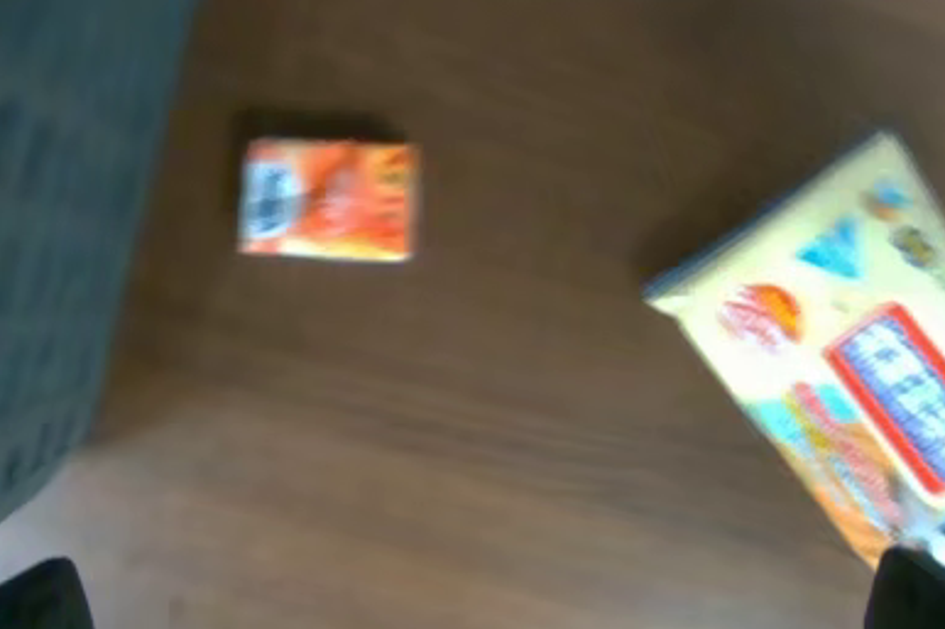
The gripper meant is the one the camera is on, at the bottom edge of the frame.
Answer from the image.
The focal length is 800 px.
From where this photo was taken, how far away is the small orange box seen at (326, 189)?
Approx. 36.0 cm
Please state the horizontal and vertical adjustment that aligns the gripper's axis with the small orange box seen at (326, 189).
Left by 7.1 cm / down by 3.4 cm
